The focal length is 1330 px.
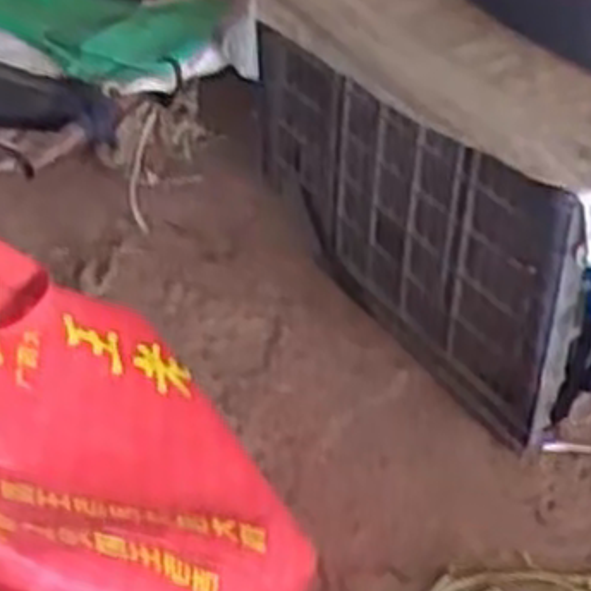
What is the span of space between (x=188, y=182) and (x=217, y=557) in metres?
0.651

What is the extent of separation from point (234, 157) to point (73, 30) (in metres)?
0.233

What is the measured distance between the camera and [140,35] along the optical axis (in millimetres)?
1580

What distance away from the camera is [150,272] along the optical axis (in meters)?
1.504

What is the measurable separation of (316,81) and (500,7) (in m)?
0.209

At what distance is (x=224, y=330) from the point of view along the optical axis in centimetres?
140.5

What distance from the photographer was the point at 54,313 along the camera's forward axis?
43.38 inches

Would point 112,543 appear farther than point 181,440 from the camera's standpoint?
No

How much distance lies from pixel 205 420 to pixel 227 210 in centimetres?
45.1

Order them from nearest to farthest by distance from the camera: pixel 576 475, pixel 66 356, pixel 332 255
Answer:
pixel 66 356 → pixel 576 475 → pixel 332 255

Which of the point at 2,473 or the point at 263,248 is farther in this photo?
the point at 263,248

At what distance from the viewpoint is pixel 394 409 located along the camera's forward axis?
133.0 centimetres

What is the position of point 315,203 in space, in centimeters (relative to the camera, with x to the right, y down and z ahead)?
(2.2, -10.3, 149.6)

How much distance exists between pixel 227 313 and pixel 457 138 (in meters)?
0.341

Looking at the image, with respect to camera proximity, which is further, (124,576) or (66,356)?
(66,356)

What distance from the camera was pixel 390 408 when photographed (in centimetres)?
133.4

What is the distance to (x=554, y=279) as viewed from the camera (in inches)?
45.81

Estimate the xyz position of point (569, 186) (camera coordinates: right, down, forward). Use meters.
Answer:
(0.229, -0.091, 1.101)

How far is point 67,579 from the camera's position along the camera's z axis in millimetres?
891

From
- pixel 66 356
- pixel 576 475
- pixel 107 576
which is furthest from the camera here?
pixel 576 475

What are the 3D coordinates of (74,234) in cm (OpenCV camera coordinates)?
(-24.8, -6.9, 153.3)

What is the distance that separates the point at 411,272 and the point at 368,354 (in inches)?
3.92

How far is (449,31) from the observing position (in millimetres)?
1347
